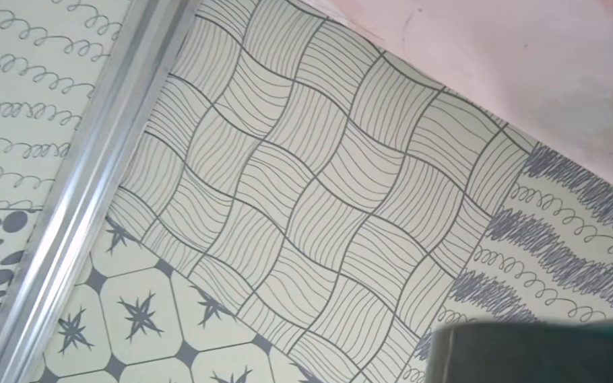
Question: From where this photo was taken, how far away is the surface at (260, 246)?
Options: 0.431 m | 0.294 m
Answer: 0.431 m

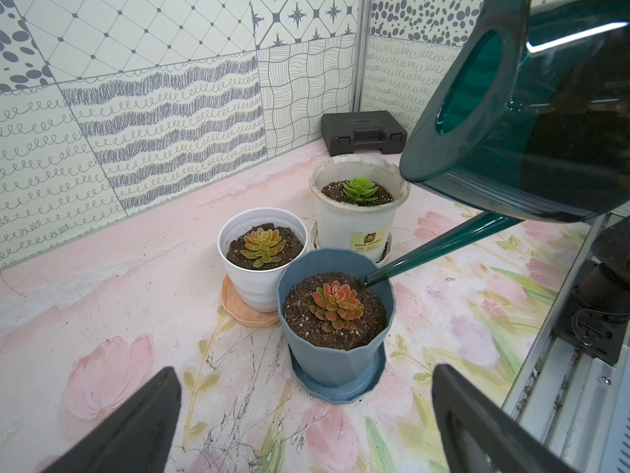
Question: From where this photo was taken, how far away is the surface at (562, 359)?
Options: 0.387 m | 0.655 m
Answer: 0.387 m

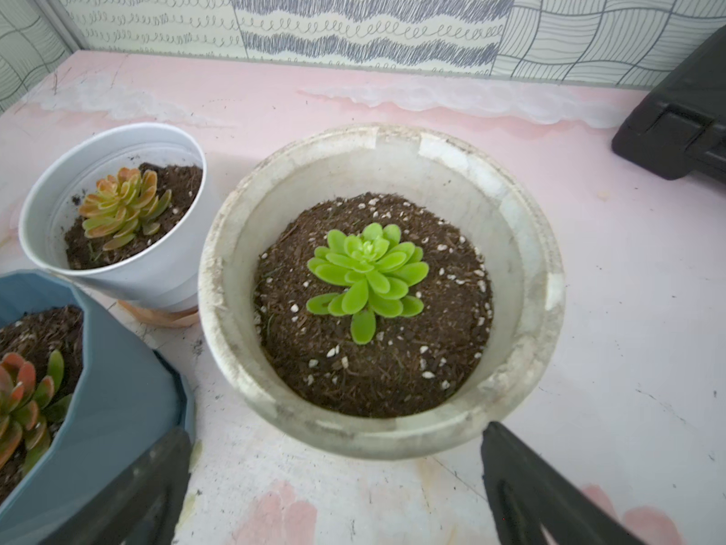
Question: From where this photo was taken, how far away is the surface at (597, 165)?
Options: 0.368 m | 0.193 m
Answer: 0.368 m

